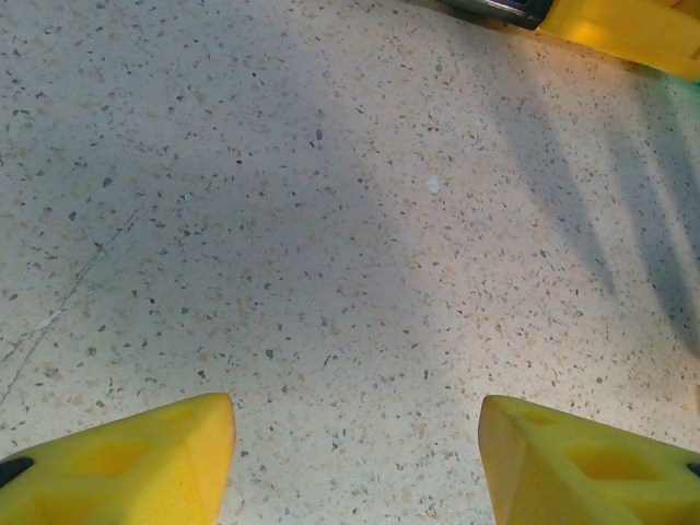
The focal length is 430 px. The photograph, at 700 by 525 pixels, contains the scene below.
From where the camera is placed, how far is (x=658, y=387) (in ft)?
0.79

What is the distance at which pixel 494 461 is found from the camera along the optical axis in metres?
0.08

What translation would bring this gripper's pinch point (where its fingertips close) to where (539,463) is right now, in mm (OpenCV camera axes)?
(28, -4, -29)

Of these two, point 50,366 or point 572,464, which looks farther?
point 50,366

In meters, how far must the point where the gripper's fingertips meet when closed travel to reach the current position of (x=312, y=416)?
0.09

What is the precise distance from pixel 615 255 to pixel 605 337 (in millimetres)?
50

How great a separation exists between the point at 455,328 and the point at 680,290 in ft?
0.53

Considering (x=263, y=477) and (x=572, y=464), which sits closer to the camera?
(x=572, y=464)

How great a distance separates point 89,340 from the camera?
0.16 m

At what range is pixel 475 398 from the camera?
0.20 meters

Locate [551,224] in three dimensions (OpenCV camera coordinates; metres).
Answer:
(0.114, -0.021, 0.239)

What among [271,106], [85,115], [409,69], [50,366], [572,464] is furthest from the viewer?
[409,69]

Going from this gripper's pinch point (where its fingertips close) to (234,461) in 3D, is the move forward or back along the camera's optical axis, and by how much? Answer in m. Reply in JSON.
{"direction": "forward", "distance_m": 0.074}

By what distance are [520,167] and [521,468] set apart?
0.663 feet

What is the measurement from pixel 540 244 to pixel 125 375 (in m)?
0.21

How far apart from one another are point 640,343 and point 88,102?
1.004 ft

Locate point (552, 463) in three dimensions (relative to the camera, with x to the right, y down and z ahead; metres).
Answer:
(0.030, 0.030, 0.062)

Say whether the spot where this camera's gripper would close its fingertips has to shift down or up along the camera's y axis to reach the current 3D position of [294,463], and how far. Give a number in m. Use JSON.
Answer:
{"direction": "down", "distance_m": 0.048}

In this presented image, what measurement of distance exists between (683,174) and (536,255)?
14.2cm

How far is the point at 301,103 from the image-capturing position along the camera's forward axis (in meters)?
0.21

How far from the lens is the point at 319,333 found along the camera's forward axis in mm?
187

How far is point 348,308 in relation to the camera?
0.634 feet

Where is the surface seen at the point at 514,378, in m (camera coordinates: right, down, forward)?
(0.082, 0.059, 0.212)

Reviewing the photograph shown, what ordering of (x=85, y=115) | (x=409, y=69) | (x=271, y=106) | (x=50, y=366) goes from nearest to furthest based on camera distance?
(x=50, y=366)
(x=85, y=115)
(x=271, y=106)
(x=409, y=69)

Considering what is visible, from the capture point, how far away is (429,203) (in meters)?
0.22

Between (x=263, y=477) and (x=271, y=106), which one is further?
(x=271, y=106)

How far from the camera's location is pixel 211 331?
174mm
